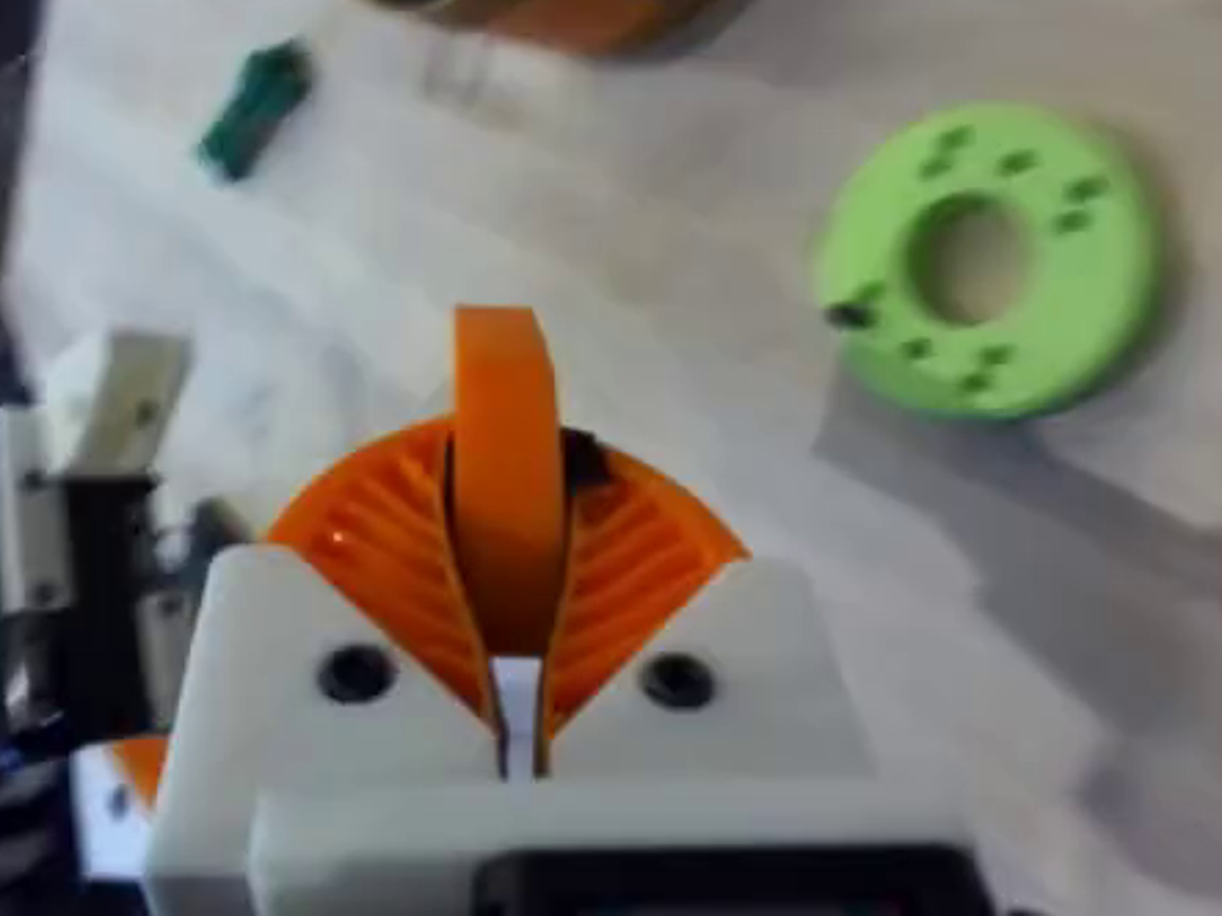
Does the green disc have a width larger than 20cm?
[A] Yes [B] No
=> [B] No
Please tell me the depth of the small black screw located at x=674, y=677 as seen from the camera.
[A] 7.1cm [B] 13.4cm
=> [B] 13.4cm
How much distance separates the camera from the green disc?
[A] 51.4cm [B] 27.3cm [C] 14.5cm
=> [B] 27.3cm
